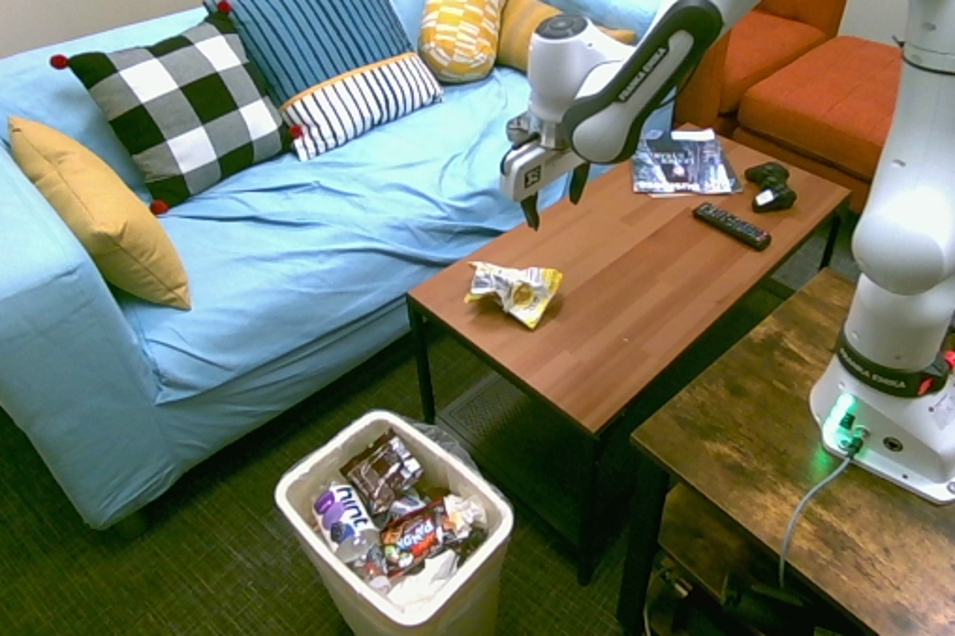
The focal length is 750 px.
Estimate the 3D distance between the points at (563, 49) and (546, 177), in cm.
22.0
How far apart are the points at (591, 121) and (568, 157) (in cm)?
22.0
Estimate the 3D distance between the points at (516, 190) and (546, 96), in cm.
14.8
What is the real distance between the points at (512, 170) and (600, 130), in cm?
19.4
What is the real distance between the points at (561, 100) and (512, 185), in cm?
14.4
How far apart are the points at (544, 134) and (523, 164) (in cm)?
5.1
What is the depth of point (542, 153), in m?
1.06
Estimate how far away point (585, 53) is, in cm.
95.3
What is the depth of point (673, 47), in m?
0.81
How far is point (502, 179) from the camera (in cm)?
106.8
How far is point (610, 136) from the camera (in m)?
0.89
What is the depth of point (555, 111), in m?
1.01
